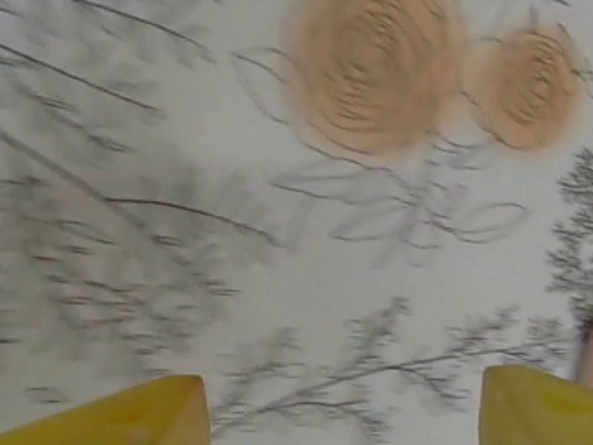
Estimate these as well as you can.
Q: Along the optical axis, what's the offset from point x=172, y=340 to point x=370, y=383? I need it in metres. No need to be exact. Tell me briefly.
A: About 0.02 m.
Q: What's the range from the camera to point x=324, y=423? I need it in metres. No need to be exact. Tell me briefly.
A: Roughly 0.15 m from the viewpoint.
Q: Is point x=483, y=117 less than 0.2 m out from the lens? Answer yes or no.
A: yes
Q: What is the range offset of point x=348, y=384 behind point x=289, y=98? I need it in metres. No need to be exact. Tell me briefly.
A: Close to 0.02 m.
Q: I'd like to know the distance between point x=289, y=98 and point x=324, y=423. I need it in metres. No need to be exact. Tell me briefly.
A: My estimate is 0.07 m.
